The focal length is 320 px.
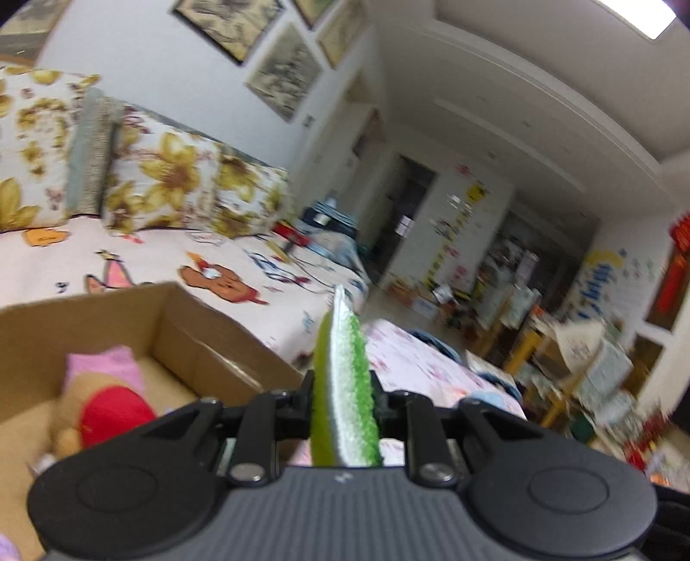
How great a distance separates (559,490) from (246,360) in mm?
278

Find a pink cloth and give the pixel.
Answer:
[108,367]

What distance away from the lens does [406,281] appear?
13.008ft

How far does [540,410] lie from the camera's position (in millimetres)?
1855

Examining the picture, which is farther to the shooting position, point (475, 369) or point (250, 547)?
point (475, 369)

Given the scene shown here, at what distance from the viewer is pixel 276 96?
4.606 ft

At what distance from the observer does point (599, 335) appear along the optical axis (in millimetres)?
1459

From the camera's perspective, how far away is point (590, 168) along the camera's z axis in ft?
6.31

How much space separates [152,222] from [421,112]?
3059 millimetres

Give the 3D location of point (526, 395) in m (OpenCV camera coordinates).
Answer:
(1.312, 0.653, 1.966)

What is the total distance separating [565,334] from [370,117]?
2.45 meters

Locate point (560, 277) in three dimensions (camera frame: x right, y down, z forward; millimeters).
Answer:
(3057, -377, 3764)

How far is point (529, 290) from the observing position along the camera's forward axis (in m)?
2.00

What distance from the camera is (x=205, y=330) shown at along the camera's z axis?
0.29 m

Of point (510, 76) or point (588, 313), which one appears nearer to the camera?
point (510, 76)

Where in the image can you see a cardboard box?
(207, 335)

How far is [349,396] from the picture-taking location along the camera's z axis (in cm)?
10.3

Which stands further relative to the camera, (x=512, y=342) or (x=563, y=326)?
(x=512, y=342)

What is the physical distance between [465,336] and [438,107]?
265.5 centimetres
